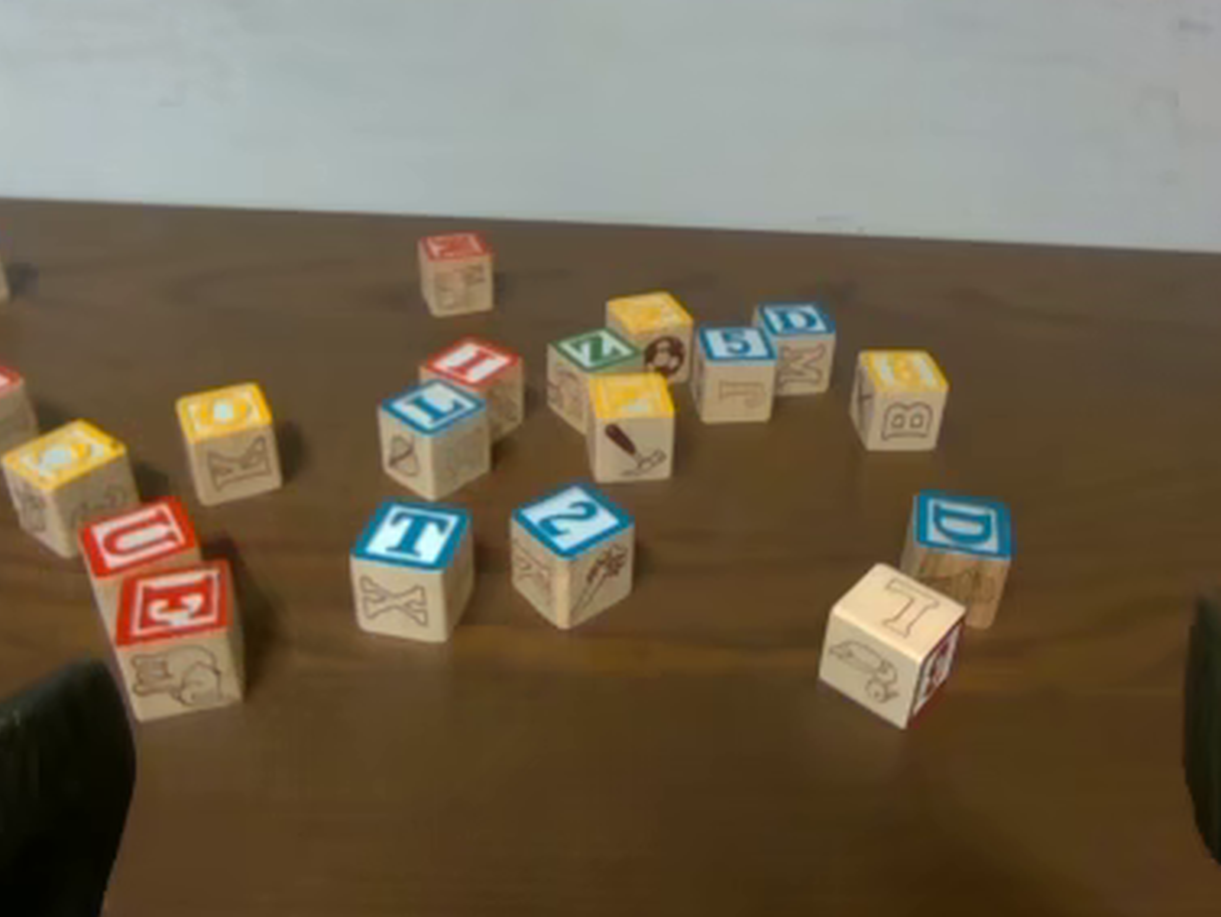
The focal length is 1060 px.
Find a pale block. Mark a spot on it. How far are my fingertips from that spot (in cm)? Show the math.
Where the fingertips would meet: pixel (648, 761), depth ≈ 9.5 cm
Pale block: pixel (895, 623), depth ≈ 30.6 cm
Forward = object depth - fingertip depth = 30.6 - 9.5 = 21.1 cm
Right of the fingertips ≈ 7.1 cm
Down from the fingertips ≈ 3.7 cm
Straight-line distance = √(forward² + right² + down²) = √(21.1² + 7.1² + 3.7²) = 22.6 cm
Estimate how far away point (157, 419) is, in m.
0.430
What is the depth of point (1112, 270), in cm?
60.6
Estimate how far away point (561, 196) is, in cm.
61.9
